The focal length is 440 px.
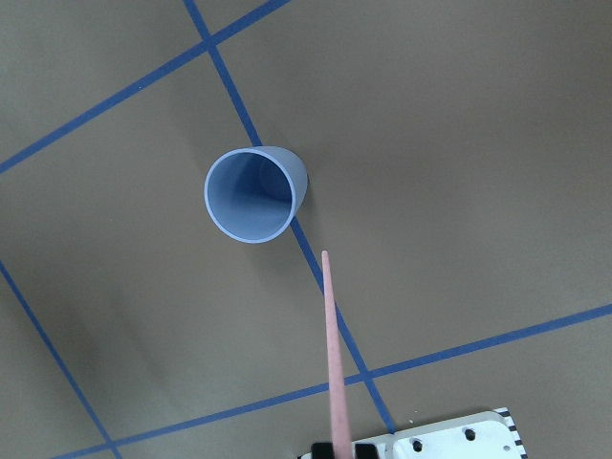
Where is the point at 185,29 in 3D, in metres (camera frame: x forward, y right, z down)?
(0.437, -0.120, -0.197)

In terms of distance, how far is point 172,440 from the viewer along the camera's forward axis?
601mm

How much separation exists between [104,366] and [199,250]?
0.232 metres

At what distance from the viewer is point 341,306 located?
488 millimetres

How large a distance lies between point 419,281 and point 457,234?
6.3 centimetres

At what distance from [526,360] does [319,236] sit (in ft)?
0.822

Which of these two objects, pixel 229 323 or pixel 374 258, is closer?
pixel 374 258

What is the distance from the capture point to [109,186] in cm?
50.7

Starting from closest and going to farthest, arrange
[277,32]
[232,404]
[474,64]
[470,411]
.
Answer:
1. [474,64]
2. [277,32]
3. [470,411]
4. [232,404]

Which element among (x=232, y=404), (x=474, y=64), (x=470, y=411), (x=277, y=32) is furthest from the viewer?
(x=232, y=404)

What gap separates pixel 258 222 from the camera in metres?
0.413

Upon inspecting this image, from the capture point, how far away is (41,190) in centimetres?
52.8

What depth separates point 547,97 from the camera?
0.386 meters

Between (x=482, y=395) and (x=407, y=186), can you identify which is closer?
(x=407, y=186)

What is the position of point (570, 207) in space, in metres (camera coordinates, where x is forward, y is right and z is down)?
(0.408, 0.243, -0.019)

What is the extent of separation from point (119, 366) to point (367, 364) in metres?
0.328

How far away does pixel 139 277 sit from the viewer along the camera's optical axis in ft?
1.754

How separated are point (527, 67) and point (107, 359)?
0.587m

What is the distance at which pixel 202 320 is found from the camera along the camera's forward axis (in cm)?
53.3

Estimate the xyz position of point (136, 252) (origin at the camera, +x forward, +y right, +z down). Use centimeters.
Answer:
(52.5, -20.3, 2.9)

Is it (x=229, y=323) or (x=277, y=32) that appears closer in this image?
(x=277, y=32)

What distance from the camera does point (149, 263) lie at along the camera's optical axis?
52.6 cm

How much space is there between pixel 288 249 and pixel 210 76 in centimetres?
19.5
